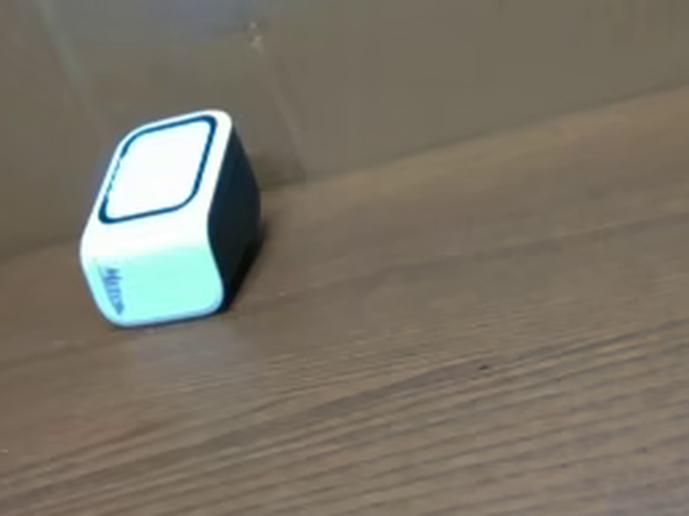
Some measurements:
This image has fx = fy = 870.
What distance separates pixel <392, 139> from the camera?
It's 0.632 m away.

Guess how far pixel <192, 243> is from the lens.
I'd estimate 0.502 m.

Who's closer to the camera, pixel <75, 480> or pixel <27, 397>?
Pixel <75, 480> sits closer.

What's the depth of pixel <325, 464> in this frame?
Approximately 0.387 m.

